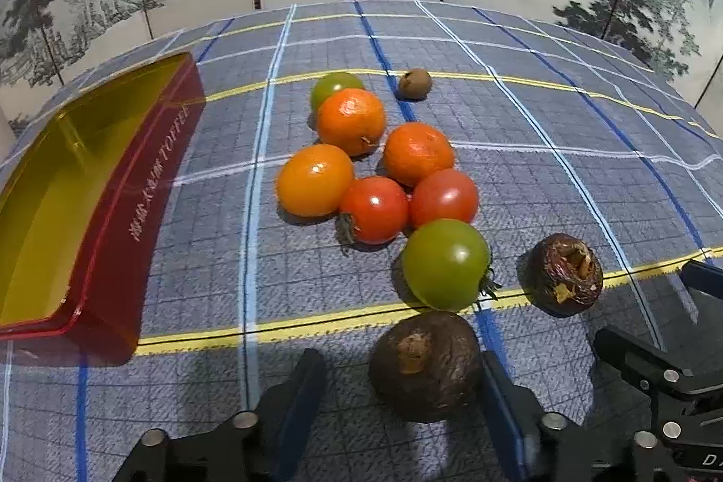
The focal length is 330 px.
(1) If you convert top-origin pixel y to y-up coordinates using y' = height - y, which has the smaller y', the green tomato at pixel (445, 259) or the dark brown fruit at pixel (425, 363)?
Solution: The dark brown fruit.
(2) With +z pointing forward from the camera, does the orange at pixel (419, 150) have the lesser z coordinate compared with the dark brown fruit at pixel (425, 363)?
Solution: No.
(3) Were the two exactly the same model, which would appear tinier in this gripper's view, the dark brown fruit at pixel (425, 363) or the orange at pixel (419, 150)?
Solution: The orange.
